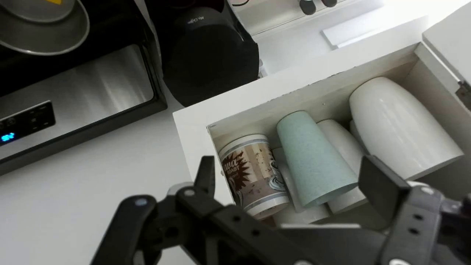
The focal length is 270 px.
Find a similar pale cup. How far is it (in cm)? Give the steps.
Position in the image: (312, 158)
Endpoints: (287, 164), (335, 148)
Size in pixels = √((335 − 287)² + (164 − 148)²) = 51 px
True size ≈ 7.0 cm
Distance from the camera = focal length × true size / size in pixels = 270 × 7.0 / 51 = 37.1 cm
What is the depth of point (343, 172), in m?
0.352
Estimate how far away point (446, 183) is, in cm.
40.9
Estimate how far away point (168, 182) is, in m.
0.659
